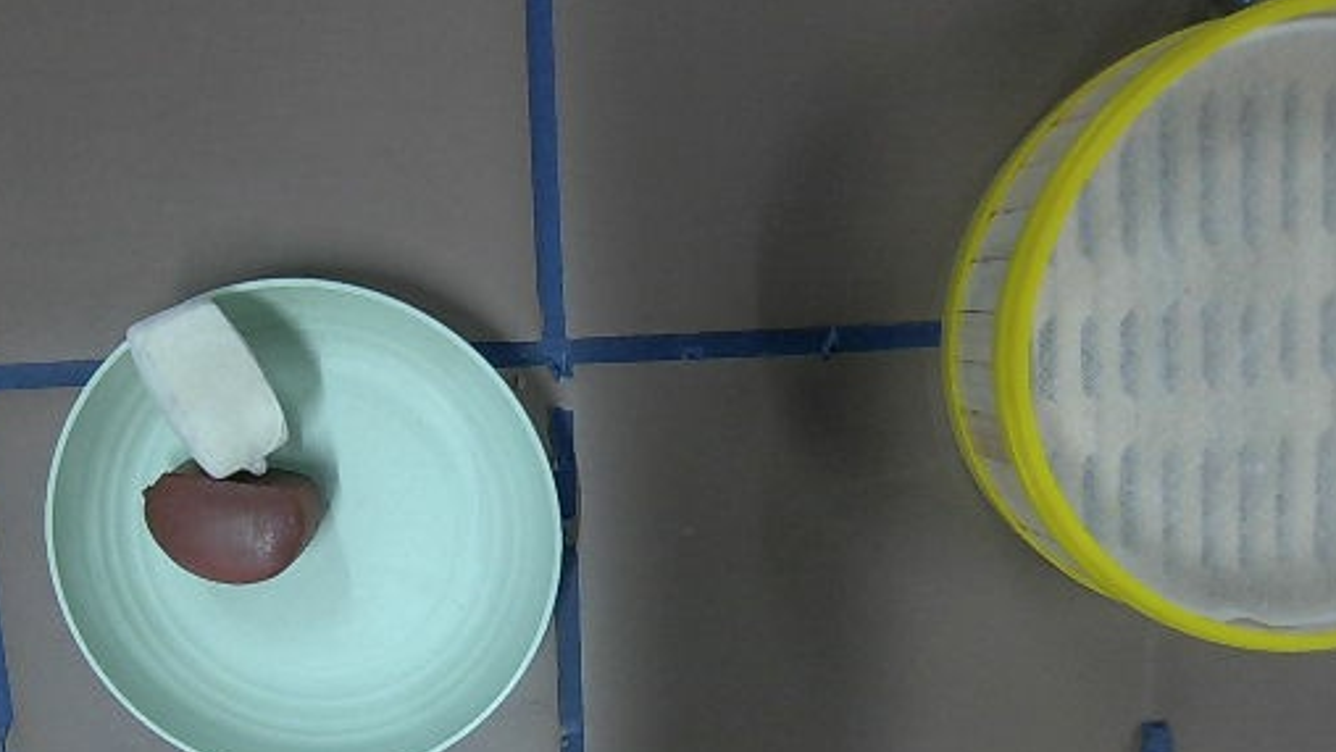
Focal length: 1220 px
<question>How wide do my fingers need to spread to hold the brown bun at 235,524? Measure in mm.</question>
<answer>38 millimeters.</answer>
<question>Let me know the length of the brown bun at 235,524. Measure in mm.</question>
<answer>62 millimeters.</answer>
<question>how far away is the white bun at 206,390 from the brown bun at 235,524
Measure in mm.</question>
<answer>50 millimeters.</answer>
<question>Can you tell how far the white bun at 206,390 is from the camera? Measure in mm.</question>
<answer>438 millimeters.</answer>
